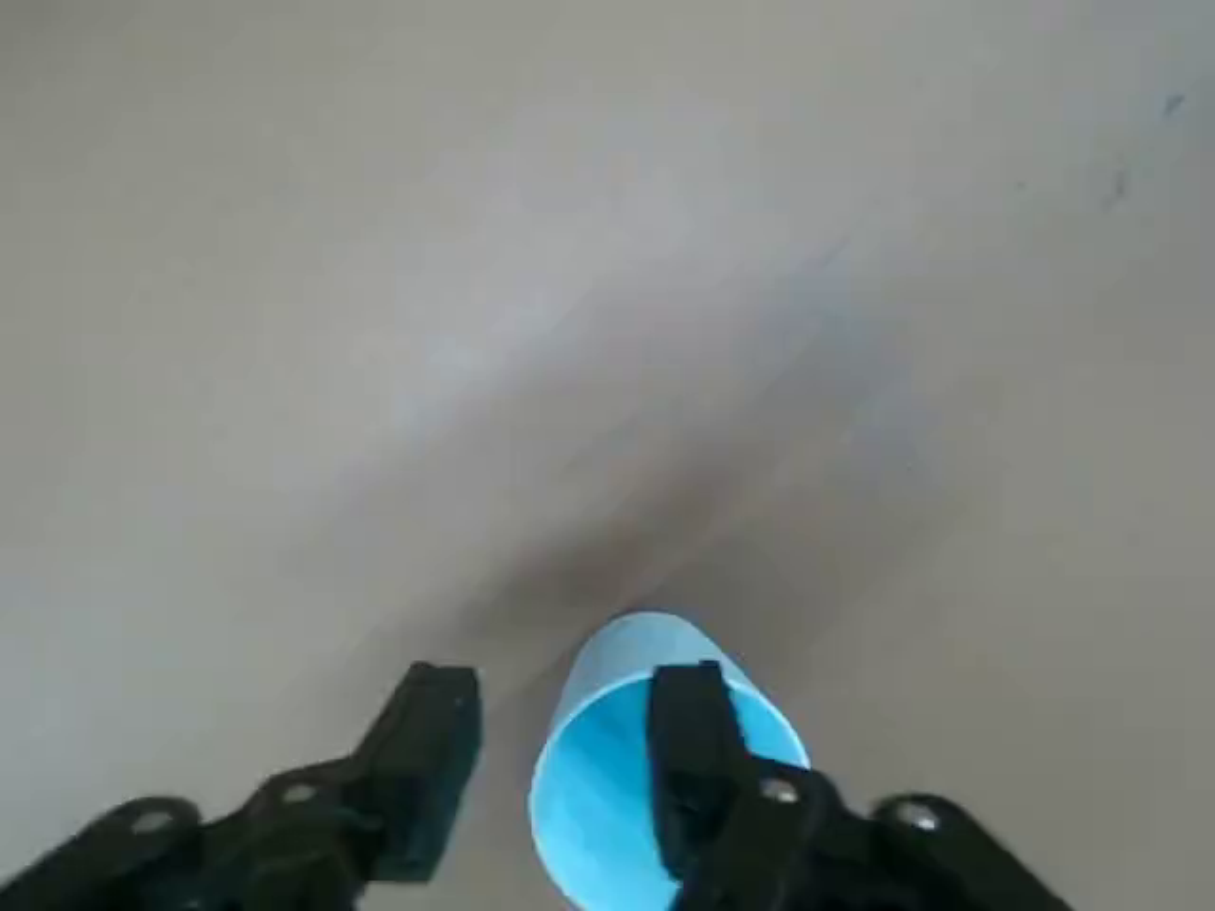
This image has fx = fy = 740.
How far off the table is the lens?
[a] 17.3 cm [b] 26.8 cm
b
